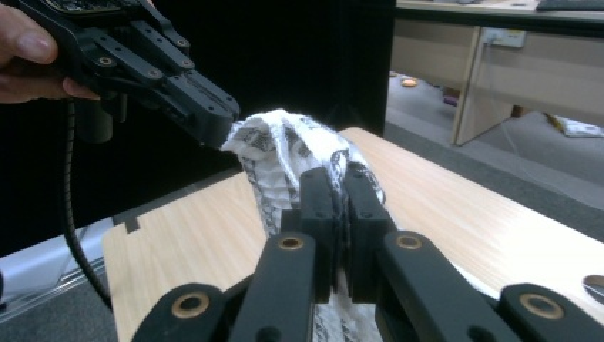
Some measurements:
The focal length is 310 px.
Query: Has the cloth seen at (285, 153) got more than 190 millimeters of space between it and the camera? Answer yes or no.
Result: no
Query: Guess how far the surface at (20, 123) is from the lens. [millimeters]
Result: about 895 millimeters
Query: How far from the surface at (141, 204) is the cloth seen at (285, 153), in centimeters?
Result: about 118.2 centimeters
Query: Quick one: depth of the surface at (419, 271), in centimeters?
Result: about 6.1 centimeters
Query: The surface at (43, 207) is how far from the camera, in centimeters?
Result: about 103.6 centimeters
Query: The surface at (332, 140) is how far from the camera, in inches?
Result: about 4.5 inches
